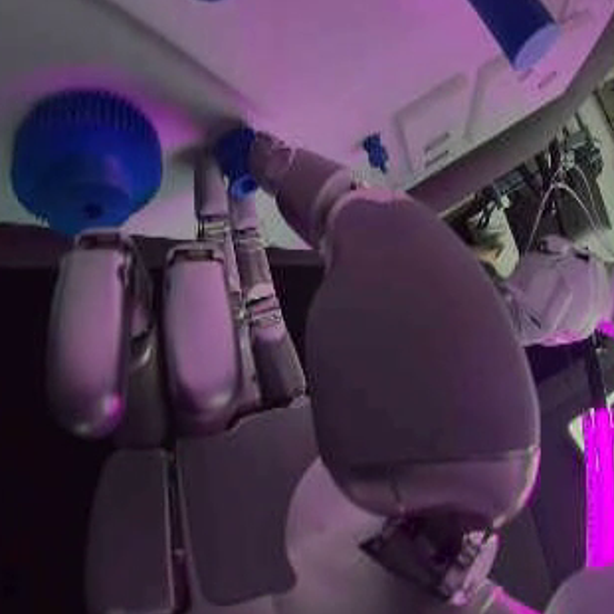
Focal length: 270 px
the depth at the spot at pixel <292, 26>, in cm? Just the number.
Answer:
6.3
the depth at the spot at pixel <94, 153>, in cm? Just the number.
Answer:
6.7
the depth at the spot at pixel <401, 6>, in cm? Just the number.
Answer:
6.5
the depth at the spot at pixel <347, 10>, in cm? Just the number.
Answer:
6.3
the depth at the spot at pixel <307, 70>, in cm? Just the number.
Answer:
8.5
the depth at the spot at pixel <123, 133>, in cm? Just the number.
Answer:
7.0
